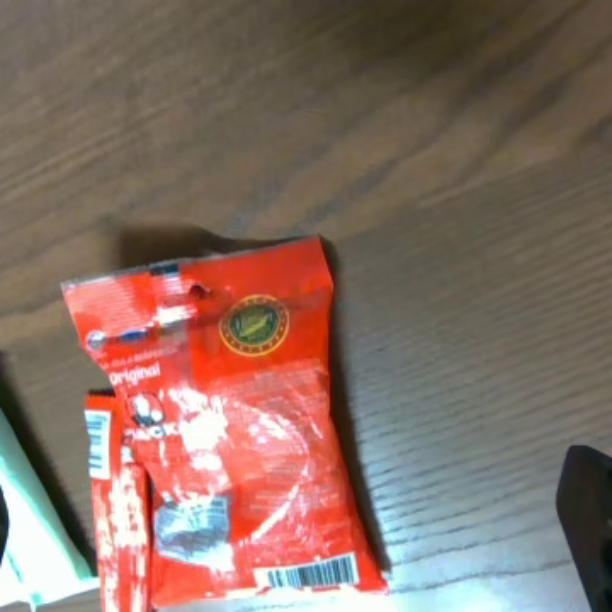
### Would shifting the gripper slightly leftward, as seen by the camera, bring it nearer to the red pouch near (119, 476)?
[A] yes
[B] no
A

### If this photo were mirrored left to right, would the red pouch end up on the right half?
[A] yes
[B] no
A

